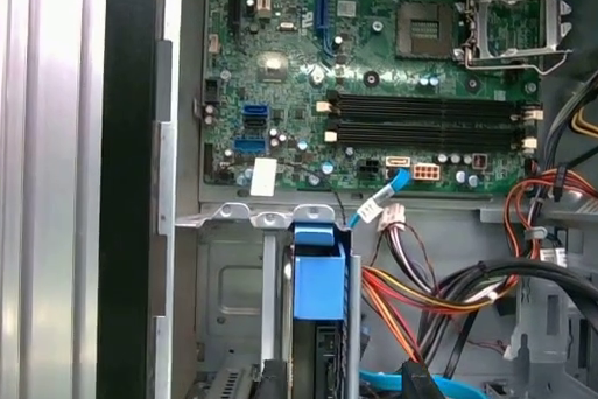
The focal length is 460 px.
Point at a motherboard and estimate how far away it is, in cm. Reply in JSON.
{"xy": [343, 72], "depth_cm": 33.8}
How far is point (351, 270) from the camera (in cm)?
20.6
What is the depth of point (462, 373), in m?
0.355
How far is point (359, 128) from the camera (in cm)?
33.2
